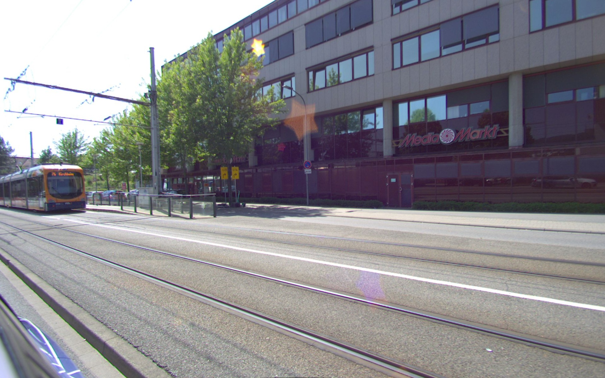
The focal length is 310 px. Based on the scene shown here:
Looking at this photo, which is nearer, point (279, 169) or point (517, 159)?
point (517, 159)

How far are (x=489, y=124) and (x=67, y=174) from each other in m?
27.2

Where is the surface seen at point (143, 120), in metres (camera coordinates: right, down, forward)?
(-12.58, -5.32, 25.57)

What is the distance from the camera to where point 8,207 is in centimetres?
2993

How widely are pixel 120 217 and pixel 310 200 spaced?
42.9 ft

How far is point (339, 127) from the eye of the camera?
25.7 metres

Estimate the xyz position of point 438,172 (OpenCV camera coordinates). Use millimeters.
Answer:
(8292, -873, 18522)

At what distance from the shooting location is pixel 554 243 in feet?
22.1

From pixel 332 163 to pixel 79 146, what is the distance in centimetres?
4829

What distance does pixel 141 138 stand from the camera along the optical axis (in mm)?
27166

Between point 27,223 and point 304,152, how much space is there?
18.7 m

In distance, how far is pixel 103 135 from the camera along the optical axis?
3591 centimetres

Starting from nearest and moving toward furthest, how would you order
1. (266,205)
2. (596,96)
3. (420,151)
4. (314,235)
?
(314,235), (596,96), (420,151), (266,205)

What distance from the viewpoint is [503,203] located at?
1617 centimetres

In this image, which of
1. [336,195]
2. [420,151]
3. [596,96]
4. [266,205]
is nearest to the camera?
[596,96]

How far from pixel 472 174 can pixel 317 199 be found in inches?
418

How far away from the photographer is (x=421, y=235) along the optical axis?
24.5 ft

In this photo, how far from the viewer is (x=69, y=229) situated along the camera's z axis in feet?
40.1

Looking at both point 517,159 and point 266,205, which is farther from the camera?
point 266,205

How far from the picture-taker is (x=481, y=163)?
17011mm

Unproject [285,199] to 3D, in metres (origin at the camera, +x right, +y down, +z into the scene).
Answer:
(-1.04, 0.94, 25.67)

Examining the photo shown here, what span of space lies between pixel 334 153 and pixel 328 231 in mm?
17691

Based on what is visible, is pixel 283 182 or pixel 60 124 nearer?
pixel 60 124
